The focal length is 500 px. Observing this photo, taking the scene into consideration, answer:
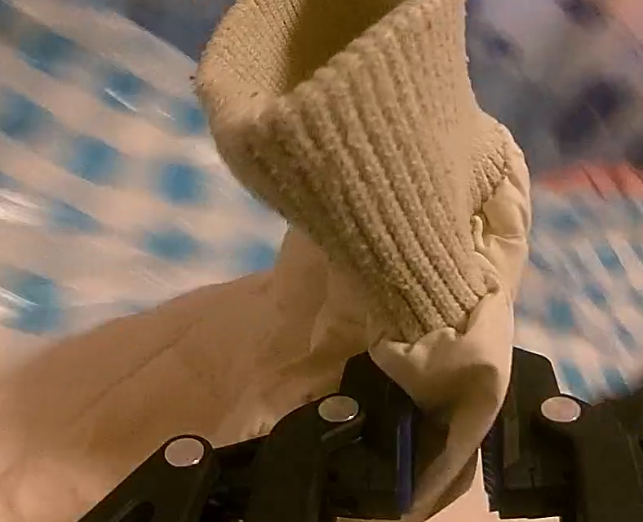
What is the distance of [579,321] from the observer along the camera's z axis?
730mm

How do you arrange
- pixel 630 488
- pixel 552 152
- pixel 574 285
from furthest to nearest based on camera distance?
pixel 552 152, pixel 574 285, pixel 630 488

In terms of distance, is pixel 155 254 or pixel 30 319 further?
pixel 155 254

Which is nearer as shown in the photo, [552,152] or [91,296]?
[91,296]

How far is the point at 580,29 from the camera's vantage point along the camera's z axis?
853mm

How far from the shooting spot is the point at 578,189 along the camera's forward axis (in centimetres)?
105.7

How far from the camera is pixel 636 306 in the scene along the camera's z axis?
0.867 meters

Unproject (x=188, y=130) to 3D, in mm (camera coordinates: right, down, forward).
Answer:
(-176, -161, 624)

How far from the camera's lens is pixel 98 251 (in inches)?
18.12

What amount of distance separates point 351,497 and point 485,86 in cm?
97.9

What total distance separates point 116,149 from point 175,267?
173 millimetres

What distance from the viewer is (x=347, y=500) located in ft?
0.240

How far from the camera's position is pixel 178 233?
52.5 centimetres

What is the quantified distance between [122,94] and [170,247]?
0.229 m

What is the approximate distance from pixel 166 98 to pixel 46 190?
0.762 feet

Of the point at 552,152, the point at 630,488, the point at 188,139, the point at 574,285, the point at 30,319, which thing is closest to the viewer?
the point at 630,488

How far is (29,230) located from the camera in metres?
0.426

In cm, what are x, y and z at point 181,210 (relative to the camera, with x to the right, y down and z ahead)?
(-15.7, -5.1, 54.6)

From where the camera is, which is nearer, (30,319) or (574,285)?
(30,319)

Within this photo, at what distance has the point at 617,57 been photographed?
903 mm

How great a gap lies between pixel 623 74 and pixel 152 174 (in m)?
1.002

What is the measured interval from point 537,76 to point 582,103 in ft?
0.491

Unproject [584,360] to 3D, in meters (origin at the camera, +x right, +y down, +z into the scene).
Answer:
(0.382, 0.160, 0.674)
